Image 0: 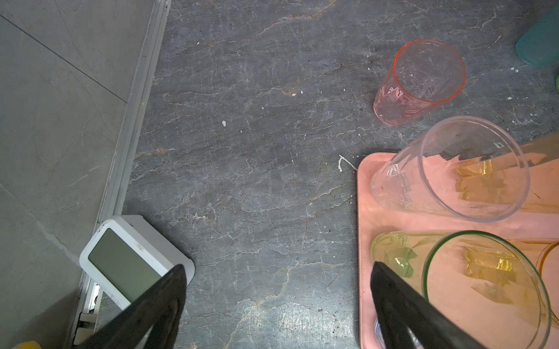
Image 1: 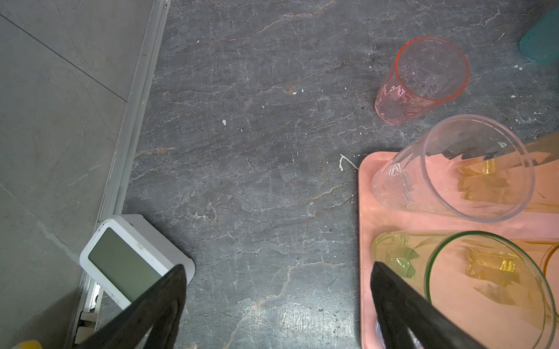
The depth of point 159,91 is 35.9 centimetres.
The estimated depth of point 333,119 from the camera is 32.4 centimetres.
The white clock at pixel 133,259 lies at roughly 25.2 centimetres from the camera.
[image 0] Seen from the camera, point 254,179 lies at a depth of 31.4 centimetres.
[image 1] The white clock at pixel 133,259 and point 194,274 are 8.1 centimetres apart.
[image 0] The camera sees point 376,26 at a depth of 36.2 centimetres.
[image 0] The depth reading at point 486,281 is 17.5 centimetres.
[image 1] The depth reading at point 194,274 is 28.8 centimetres.
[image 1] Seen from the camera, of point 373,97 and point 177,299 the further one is point 373,97.
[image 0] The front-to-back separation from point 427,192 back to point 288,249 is 12.5 centimetres.
